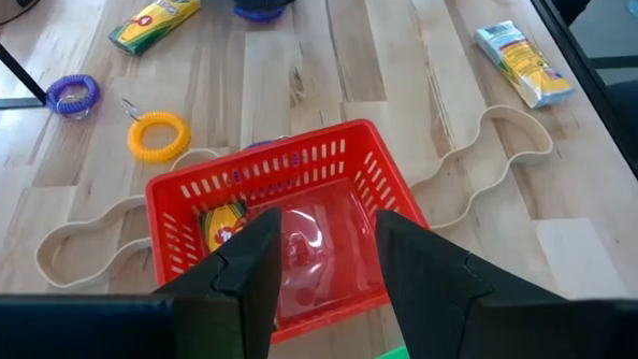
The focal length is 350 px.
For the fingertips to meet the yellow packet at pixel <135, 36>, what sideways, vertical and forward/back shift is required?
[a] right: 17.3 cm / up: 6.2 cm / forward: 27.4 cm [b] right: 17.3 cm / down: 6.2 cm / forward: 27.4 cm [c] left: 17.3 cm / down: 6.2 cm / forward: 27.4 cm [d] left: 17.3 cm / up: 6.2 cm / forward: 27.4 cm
d
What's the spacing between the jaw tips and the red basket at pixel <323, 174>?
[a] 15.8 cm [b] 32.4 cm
a
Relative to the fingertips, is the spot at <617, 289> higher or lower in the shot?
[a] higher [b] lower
b
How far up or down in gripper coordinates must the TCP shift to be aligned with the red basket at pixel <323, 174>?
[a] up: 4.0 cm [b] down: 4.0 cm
b
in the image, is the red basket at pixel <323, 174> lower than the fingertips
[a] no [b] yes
a
